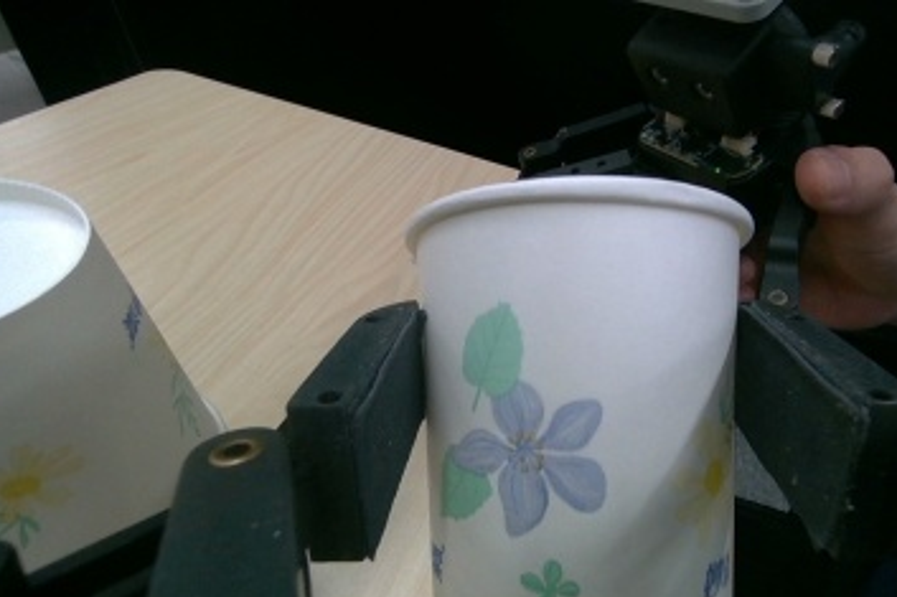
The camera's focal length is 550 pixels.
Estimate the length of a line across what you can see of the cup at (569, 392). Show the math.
Actual size ~ 4.8 cm
Endpoints: (428, 392), (730, 392)
Size in the image = 730 - 428 = 302 px
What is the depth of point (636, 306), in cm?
7.9
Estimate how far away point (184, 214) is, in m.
0.39
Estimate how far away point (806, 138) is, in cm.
17.9
